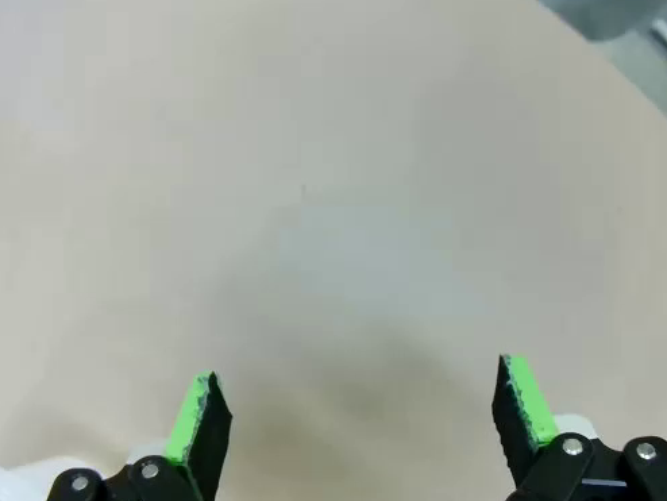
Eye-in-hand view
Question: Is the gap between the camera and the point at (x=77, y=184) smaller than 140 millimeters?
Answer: no

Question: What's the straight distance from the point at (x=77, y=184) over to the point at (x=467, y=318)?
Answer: 222 millimeters

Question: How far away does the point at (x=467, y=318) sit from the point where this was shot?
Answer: 253 millimeters

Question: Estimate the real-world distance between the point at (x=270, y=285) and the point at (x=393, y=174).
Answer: 87 millimeters

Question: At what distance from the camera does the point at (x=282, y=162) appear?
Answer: 253 millimeters

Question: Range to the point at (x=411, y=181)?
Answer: 259 millimeters

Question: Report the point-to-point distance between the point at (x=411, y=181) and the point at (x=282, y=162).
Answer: 69 millimeters

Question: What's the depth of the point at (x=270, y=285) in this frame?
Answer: 244 millimeters

